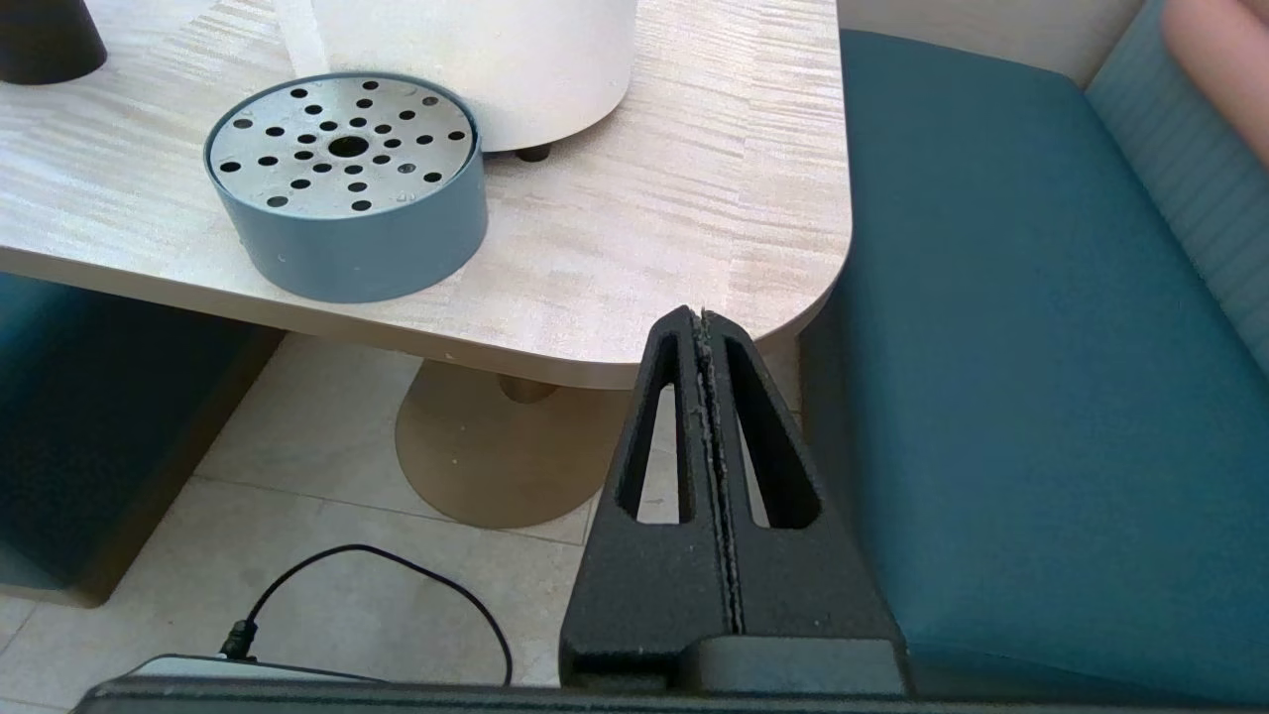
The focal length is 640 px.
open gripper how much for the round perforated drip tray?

11.3 cm

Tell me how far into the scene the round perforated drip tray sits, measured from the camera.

28.0 cm

